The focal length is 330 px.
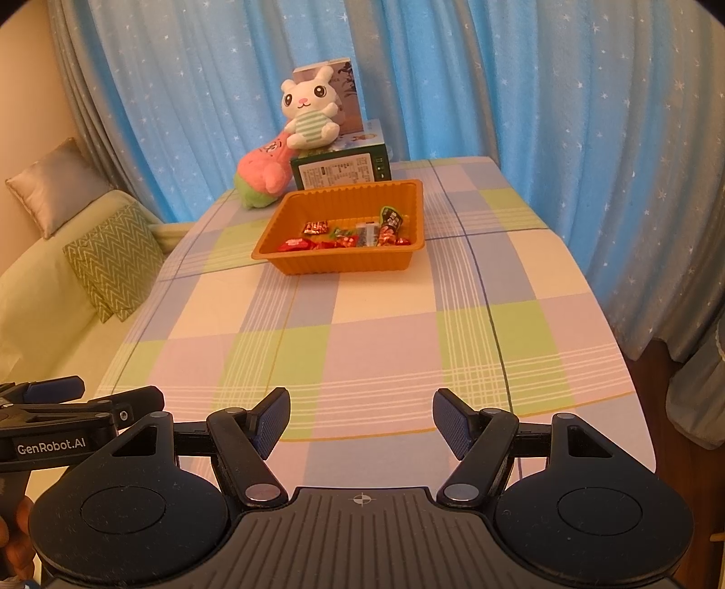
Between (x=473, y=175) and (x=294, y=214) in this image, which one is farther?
(x=473, y=175)

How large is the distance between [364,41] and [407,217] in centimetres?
51.2

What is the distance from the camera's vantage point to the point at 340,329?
18.29 inches

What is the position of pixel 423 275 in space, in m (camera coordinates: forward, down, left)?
(0.514, -0.058, -0.095)

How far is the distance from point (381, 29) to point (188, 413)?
921 mm

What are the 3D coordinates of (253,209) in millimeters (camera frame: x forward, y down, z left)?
(796, -260, 271)

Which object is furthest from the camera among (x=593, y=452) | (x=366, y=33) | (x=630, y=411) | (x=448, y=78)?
(x=448, y=78)

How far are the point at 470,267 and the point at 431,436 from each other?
0.925 feet

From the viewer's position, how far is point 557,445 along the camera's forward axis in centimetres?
6.7

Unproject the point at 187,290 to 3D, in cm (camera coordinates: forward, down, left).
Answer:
(60.4, -4.5, 34.0)

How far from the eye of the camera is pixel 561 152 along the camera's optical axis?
29.55 inches

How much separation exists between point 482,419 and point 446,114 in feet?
3.26

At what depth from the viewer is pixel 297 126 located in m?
0.63

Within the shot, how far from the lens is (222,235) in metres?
0.73

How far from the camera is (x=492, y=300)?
45.2cm

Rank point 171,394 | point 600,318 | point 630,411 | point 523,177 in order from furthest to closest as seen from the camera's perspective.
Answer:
1. point 523,177
2. point 171,394
3. point 600,318
4. point 630,411

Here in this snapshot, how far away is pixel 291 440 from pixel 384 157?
55.8 cm

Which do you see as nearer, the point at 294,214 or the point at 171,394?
the point at 171,394

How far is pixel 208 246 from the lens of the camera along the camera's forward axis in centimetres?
71.0

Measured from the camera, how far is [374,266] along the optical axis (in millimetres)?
526

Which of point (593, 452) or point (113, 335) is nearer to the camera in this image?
point (593, 452)

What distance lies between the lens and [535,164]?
85.1 cm

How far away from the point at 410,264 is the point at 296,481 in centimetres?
36.5
